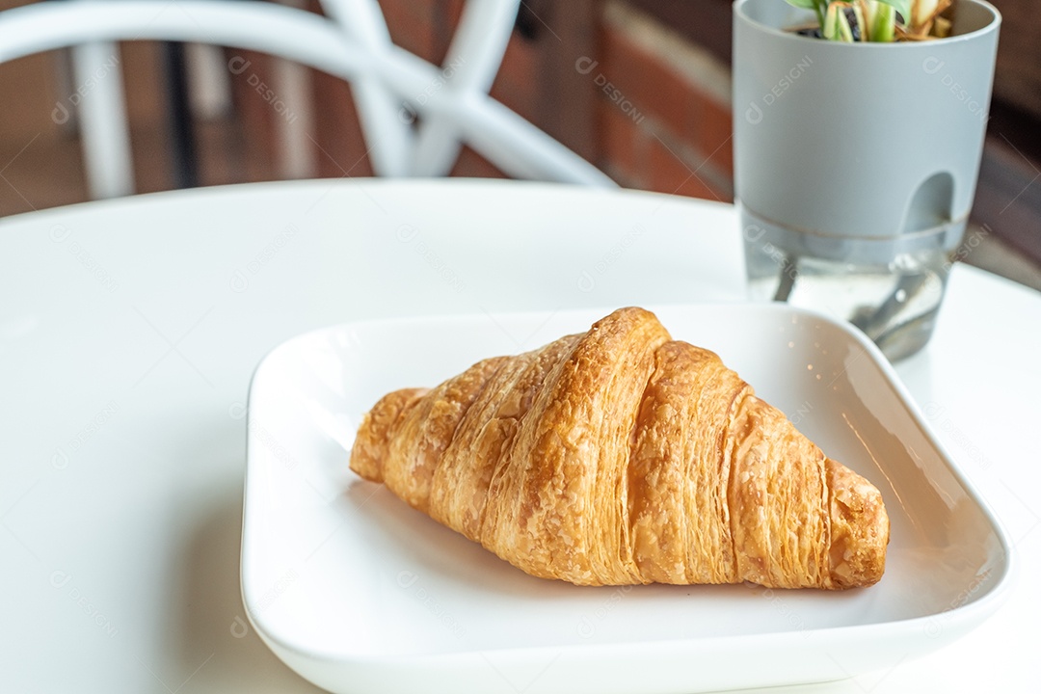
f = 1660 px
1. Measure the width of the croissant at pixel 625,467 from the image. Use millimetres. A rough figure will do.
74
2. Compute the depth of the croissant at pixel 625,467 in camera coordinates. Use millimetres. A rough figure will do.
455
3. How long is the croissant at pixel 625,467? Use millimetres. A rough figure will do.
145
